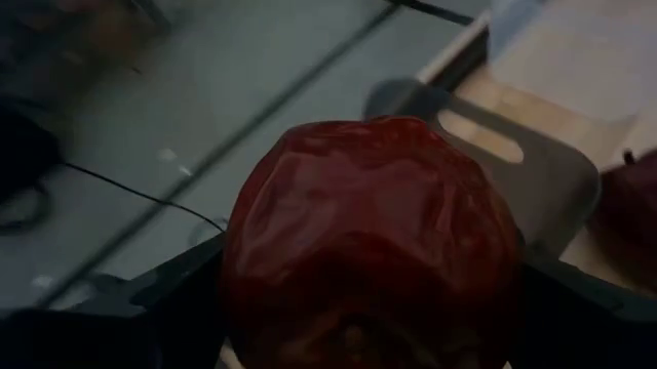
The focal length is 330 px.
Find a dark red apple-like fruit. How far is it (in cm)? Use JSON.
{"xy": [370, 241], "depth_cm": 6.5}
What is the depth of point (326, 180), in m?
0.073
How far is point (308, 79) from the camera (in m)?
1.649
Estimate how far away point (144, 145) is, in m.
1.682
